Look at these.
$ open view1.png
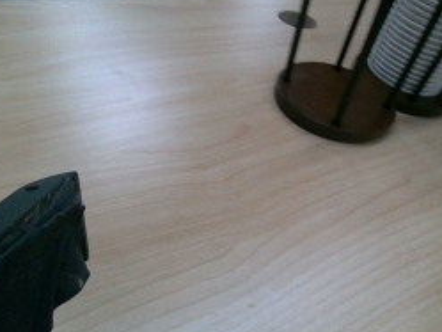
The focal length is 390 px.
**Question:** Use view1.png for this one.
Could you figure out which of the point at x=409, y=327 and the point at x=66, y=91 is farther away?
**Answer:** It would be the point at x=66, y=91.

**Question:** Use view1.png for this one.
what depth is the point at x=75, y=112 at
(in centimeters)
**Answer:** Roughly 28.3 centimeters from the viewpoint.

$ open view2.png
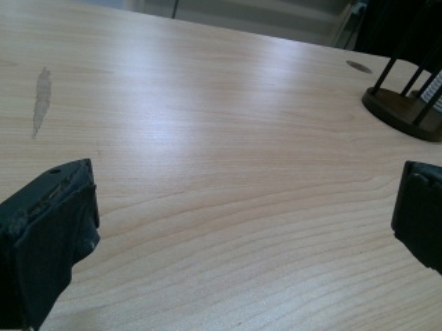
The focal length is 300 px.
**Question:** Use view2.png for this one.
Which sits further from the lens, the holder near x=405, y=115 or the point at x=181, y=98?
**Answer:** The farther one is the holder near x=405, y=115.

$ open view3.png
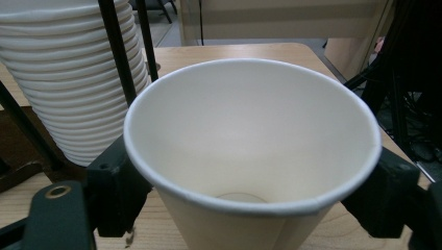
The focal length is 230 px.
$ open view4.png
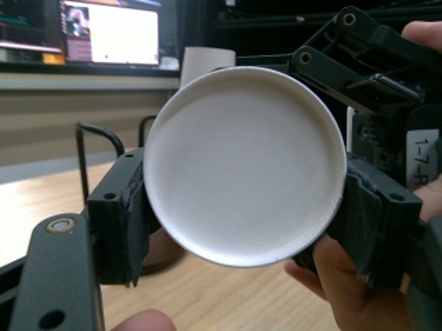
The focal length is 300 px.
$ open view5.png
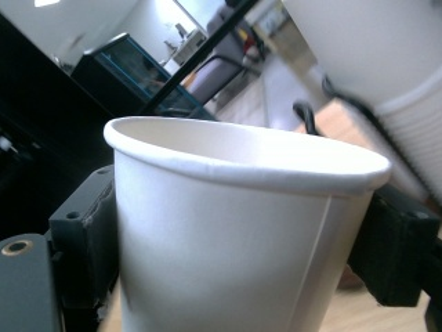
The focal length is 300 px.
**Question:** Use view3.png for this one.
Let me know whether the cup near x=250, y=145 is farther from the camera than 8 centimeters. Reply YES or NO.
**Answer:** YES

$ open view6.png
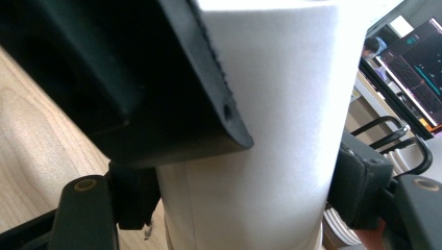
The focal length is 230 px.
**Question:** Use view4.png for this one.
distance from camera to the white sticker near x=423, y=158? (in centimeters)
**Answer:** Looks like 14.7 centimeters.

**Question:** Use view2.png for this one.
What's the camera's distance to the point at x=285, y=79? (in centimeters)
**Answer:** Around 36.8 centimeters.

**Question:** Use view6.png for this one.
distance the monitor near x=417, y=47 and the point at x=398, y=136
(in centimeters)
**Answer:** Roughly 168.1 centimeters.

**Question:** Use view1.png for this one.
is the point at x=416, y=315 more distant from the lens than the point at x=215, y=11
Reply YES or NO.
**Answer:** NO

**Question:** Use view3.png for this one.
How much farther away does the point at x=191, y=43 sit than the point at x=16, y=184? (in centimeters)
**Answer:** It's 126.7 centimeters deeper.

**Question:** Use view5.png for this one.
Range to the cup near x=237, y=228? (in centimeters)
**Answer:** It's roughly 5.6 centimeters from the lens.

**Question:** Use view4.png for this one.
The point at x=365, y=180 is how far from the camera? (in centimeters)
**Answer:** Around 8.3 centimeters.

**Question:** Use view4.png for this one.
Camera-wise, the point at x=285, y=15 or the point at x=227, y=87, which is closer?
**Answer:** The point at x=227, y=87, it seems.

